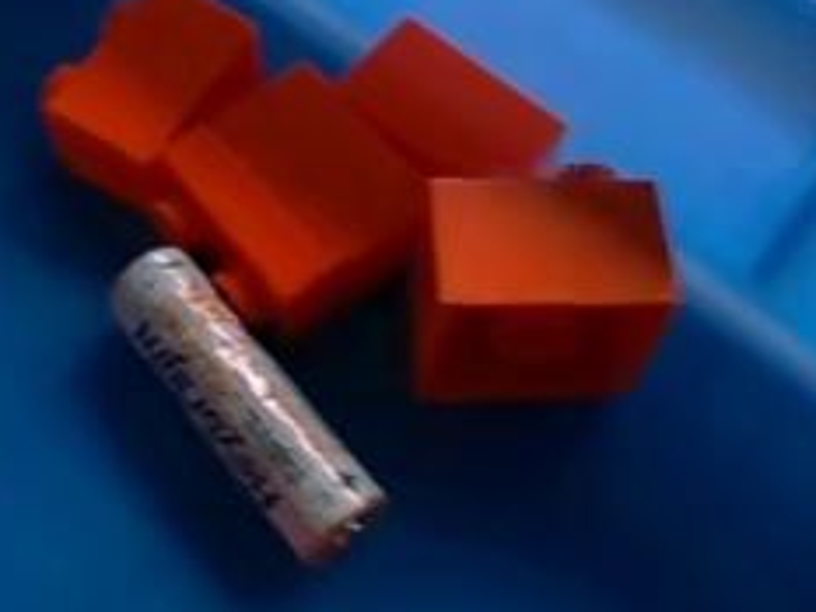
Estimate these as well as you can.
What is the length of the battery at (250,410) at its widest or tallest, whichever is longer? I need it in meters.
0.045 meters
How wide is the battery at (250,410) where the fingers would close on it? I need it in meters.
0.013 meters
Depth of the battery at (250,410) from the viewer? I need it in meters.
0.175 meters
